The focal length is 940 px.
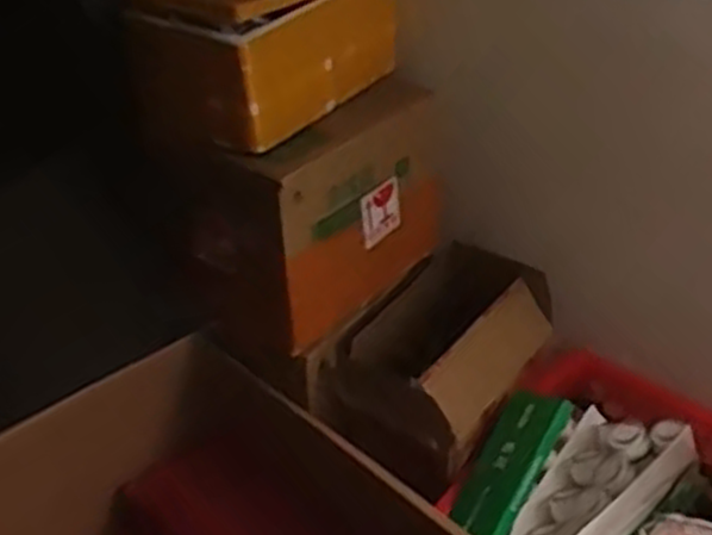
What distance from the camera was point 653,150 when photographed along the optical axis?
5.466 ft

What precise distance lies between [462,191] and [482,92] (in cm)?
22.5

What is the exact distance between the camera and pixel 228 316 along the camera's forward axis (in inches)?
53.07

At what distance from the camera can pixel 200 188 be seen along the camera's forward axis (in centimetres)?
138.5

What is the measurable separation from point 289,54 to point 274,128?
99 mm

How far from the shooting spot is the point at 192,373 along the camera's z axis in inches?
53.66

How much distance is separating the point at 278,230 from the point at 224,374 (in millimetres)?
272

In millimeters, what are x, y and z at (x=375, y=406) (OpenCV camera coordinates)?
(29, 201, 1359)

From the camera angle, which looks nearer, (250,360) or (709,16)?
(250,360)

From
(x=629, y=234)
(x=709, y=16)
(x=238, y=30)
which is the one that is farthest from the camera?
(x=629, y=234)

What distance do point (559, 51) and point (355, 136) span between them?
427mm

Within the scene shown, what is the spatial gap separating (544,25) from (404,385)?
0.597 m

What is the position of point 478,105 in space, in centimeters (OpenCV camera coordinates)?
(19.8, -26.3, 150.6)

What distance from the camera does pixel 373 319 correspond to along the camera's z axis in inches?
53.18

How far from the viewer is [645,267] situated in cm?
179.4

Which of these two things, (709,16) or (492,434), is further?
(709,16)

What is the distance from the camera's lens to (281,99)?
1.182 m

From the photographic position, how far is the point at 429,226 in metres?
1.406

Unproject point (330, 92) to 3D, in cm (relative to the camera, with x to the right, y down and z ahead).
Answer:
(-3.4, -23.3, 125.2)

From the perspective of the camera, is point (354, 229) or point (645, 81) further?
point (645, 81)

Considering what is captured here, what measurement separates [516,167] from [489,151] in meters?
0.069

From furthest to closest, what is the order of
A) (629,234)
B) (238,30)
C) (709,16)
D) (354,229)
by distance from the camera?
(629,234), (709,16), (354,229), (238,30)

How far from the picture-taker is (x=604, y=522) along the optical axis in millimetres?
1178
